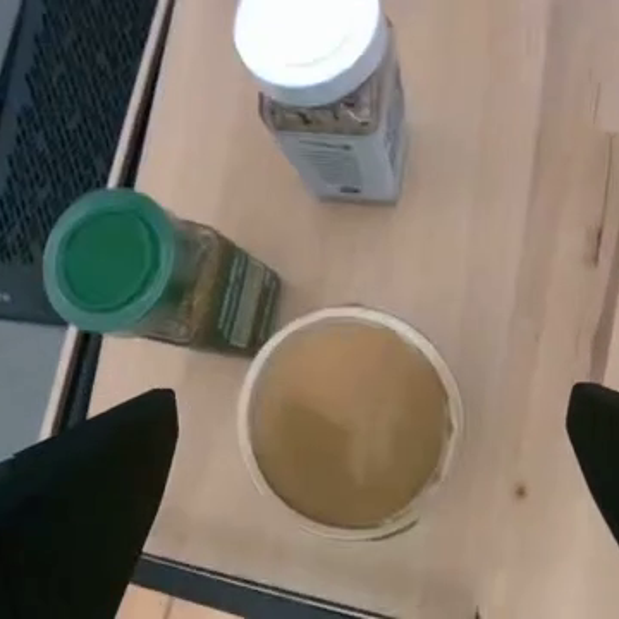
Mirror this picture across its horizontal midline: is the green lid now left or right of centre?
Answer: left
If a robot misplaced the white-lidded jar seen at (x=313, y=43) onto the green-lidded jar seen at (x=148, y=277)'s location, which direction in the image fixes it, right or left?
Answer: right
Shifting the green lid which way, right or left in the camera view, would widen the horizontal gap between it and the white-lidded jar seen at (x=313, y=43)?
Answer: left
Which of left or right would make the claim 'the green-lidded jar seen at (x=148, y=277) isn't on the gripper's ___' a lie, judging by the camera view?
Answer: left
Using top-left origin pixel coordinates, which of the white-lidded jar seen at (x=313, y=43) or the green-lidded jar seen at (x=148, y=277) has the maximum vertical coordinate?
Answer: the green-lidded jar
